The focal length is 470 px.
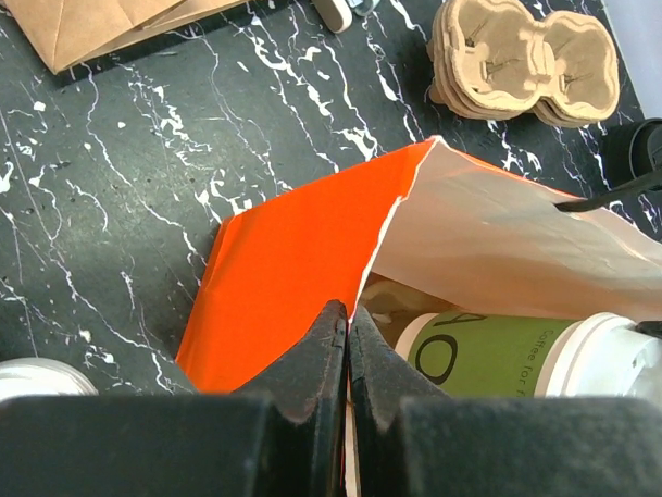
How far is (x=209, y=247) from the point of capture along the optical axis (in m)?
0.360

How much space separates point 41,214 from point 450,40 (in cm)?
33.2

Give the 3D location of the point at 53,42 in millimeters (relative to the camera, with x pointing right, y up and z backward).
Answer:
(-166, 123, -289)

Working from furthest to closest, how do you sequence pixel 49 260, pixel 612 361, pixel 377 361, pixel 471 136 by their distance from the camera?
1. pixel 471 136
2. pixel 49 260
3. pixel 612 361
4. pixel 377 361

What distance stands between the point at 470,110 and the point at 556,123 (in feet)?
0.366

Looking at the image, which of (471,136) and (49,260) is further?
(471,136)

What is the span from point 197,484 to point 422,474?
14mm

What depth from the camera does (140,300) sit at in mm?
340

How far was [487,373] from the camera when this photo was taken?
0.208m

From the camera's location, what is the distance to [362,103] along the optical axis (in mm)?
417

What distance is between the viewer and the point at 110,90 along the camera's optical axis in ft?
1.090

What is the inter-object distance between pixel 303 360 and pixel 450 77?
349 mm

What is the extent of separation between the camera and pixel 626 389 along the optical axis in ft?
0.602

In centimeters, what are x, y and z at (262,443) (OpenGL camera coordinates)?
(-0.5, -1.4, -3.4)

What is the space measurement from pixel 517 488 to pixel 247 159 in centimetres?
36.3

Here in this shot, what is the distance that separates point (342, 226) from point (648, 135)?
20.48 inches

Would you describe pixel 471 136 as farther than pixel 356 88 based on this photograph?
Yes

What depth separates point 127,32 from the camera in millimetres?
293

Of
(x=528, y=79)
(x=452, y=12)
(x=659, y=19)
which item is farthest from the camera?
(x=659, y=19)

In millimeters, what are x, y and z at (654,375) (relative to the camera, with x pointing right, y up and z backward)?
(141, -55, -195)

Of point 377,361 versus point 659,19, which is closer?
point 377,361

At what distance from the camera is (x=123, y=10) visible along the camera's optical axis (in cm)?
28.7

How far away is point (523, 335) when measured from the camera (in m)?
0.209
